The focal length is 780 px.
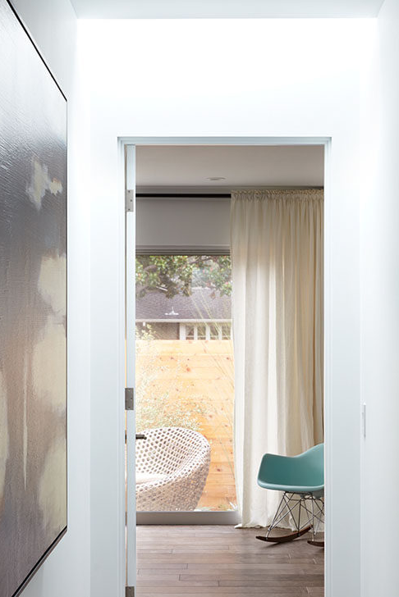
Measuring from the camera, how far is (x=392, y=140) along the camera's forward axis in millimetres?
2607

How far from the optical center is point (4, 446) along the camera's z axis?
5.38 ft

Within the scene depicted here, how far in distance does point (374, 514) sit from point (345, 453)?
12.6 inches

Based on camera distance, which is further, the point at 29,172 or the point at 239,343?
the point at 239,343

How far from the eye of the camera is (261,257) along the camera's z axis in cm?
616

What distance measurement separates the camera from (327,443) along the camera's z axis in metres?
3.14

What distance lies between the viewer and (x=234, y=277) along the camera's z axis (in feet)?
20.2

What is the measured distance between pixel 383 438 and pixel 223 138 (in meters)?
1.33

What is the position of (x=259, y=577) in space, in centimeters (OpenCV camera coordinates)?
(36, 169, 465)

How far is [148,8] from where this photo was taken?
2864 millimetres

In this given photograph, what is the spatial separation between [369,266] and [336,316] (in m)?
0.25

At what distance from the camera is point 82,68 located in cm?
304

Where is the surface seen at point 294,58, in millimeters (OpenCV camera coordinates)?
(379, -956, 3137)

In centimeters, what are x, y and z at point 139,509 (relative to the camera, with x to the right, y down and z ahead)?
(-49, 171, 627)

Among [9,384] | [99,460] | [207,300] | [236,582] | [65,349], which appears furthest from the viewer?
[207,300]

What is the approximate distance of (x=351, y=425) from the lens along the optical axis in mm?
3113

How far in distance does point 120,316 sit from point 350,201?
1.04 m

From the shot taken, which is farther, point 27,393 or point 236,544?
point 236,544

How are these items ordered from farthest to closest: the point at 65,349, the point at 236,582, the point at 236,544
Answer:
the point at 236,544, the point at 236,582, the point at 65,349

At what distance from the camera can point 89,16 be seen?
295cm

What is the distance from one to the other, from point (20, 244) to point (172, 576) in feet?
11.3

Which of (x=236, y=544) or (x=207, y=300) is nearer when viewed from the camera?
(x=236, y=544)

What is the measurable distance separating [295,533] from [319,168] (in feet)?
8.66
